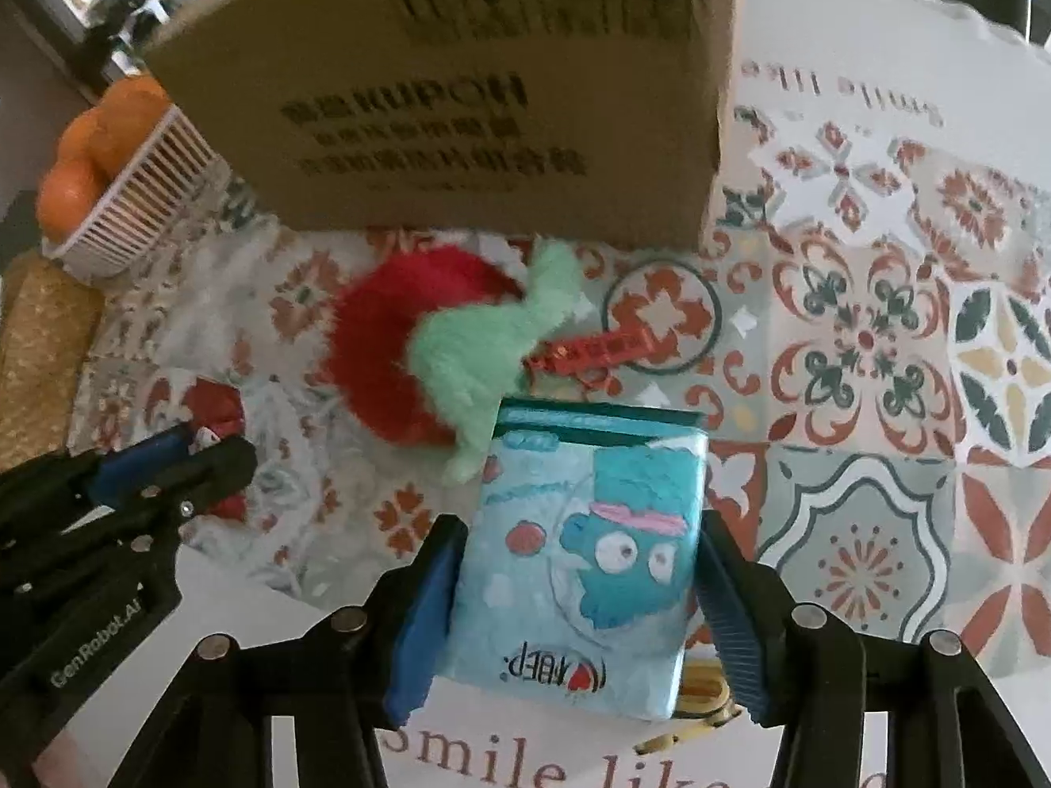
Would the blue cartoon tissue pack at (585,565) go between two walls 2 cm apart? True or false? False
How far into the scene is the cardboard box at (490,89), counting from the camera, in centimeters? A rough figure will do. ~13 cm
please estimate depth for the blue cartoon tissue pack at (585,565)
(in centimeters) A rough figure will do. ~10 cm
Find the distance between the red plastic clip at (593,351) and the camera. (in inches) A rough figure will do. ~8 in
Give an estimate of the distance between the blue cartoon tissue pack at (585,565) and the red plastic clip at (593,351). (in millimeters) ~110 mm
